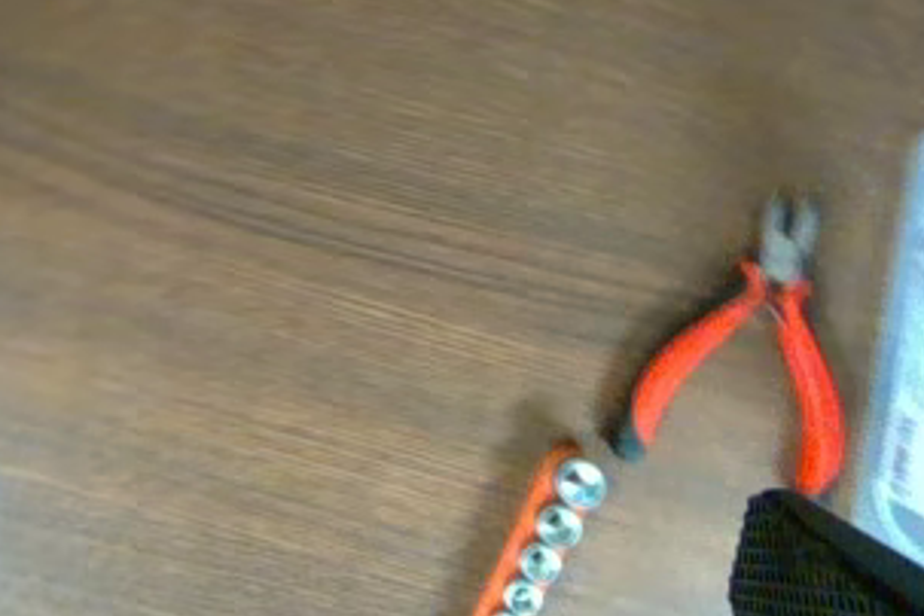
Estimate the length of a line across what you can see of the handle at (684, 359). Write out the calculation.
Physical size ≈ 8.2 cm
Endpoints: (615, 448), (758, 265)
Apparent size = sqrt((758 - 615)^2 + (448 - 265)^2) = 232 px
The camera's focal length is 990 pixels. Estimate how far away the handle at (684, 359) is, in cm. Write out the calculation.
Distance = focal length * physical size / apparent size = 990 * 8.2 / 232 = 35.0 cm
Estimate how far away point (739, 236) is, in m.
0.361
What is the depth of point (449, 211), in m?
0.361
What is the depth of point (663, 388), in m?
0.348
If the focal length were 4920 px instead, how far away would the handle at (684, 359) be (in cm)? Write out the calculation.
Distance = focal length * physical size / apparent size = 4920 * 8.2 / 232 = 173.9 cm
